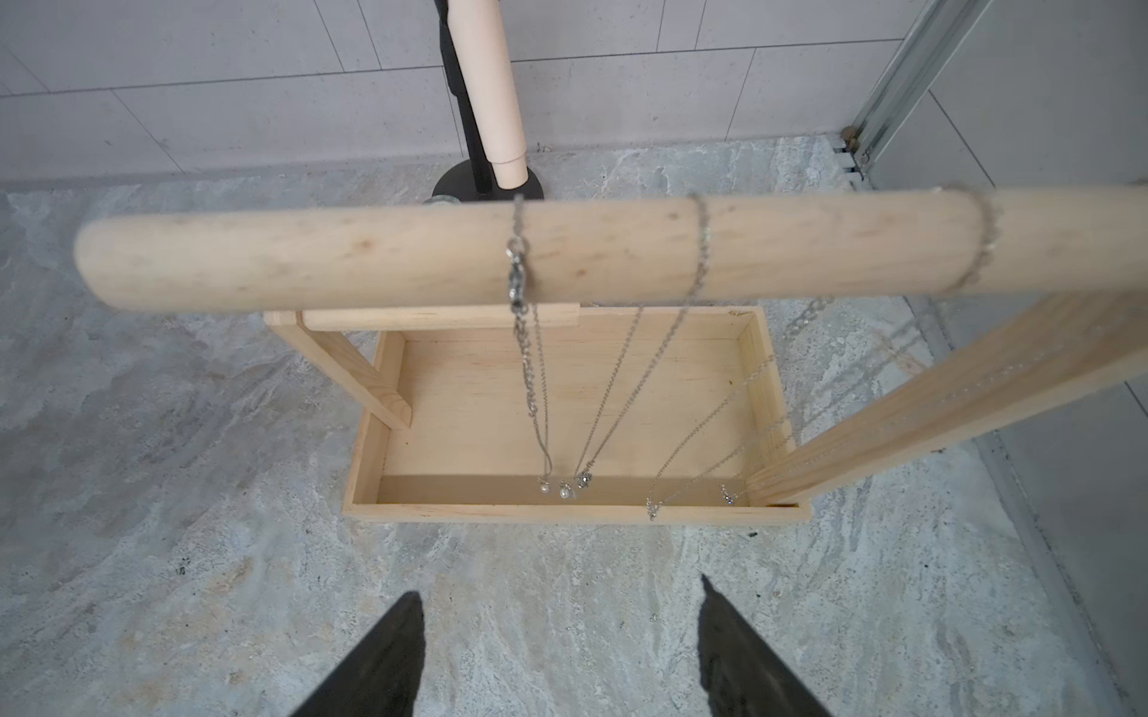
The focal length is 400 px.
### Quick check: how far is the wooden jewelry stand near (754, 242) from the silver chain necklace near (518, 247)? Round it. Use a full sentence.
The silver chain necklace near (518, 247) lies at a distance from the wooden jewelry stand near (754, 242) of about 2 inches.

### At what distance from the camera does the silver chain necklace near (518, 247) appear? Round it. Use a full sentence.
The silver chain necklace near (518, 247) has a depth from the camera of 3 inches.

